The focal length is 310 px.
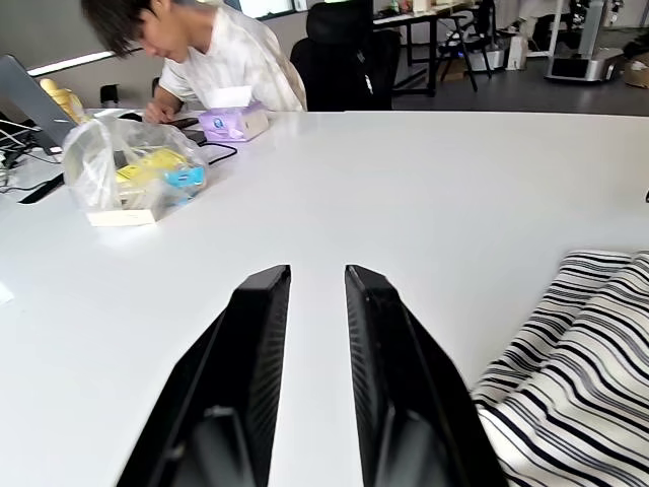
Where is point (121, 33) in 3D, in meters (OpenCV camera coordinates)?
(-0.488, -0.539, 0.722)

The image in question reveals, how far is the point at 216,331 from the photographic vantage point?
2.58 inches

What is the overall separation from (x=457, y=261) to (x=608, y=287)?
0.106 metres

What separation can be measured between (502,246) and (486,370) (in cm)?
13.9

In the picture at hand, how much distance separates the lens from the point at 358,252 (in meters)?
0.319

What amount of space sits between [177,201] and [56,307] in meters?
0.219

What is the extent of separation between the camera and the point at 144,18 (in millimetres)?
728

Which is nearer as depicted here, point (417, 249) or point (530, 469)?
point (530, 469)

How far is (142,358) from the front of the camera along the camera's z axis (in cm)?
25.5

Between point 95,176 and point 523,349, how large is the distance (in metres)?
0.500

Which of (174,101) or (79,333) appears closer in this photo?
(79,333)

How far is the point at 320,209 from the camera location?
40.5 cm

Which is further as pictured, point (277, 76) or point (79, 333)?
point (277, 76)

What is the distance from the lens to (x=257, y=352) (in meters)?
0.062

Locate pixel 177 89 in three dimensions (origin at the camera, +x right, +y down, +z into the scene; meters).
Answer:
(-0.477, -0.549, 0.984)

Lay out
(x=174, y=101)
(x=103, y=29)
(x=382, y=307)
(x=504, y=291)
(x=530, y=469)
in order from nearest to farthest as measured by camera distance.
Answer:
1. (x=382, y=307)
2. (x=530, y=469)
3. (x=504, y=291)
4. (x=103, y=29)
5. (x=174, y=101)

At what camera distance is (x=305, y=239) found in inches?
13.91

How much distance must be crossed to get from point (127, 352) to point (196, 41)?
2.902ft

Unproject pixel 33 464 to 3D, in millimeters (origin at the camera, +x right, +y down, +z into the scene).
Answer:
(-195, 135, 198)

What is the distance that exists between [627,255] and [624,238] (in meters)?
0.027

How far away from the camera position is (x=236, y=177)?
0.536 meters

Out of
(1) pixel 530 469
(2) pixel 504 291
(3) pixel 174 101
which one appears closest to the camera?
(1) pixel 530 469

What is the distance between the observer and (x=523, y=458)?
0.159m
